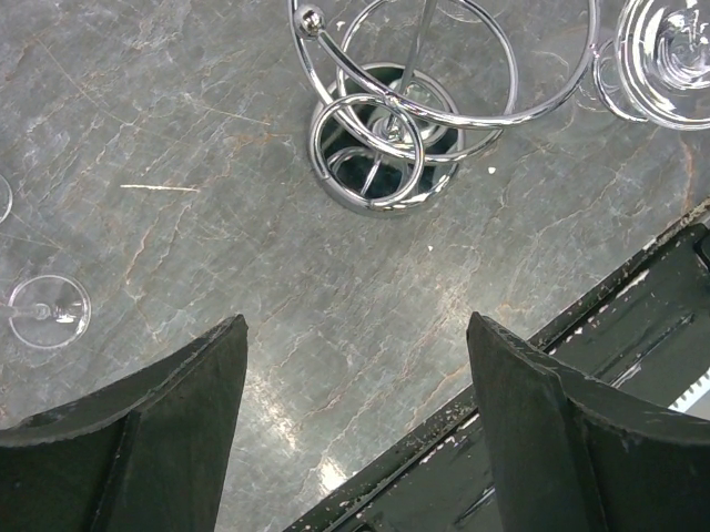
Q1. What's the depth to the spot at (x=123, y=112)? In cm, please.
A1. 44.0 cm

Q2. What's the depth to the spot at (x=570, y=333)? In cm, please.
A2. 45.2 cm

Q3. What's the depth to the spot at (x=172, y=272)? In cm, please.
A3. 43.0 cm

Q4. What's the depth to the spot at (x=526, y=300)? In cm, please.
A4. 45.1 cm

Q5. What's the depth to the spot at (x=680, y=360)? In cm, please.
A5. 45.3 cm

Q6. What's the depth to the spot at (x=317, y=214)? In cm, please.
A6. 44.5 cm

